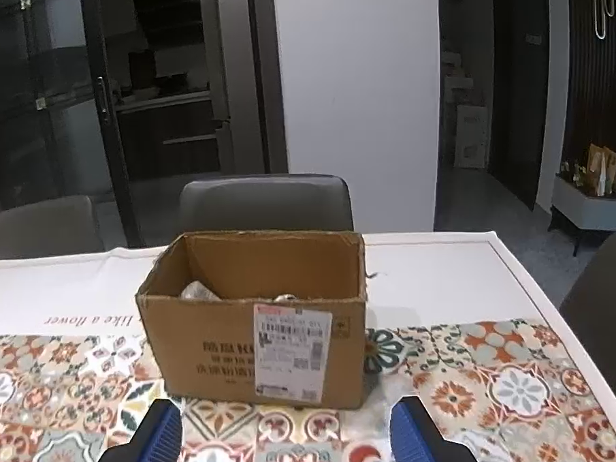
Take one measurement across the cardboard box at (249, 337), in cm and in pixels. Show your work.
True size ≈ 20.1 cm
Opposite edges: (248, 401), (252, 232)
Size in the image = √((252 − 248)² + (401 − 232)²) = 169 px
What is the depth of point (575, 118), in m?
1.930
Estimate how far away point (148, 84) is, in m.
3.379
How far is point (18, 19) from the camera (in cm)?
127.3
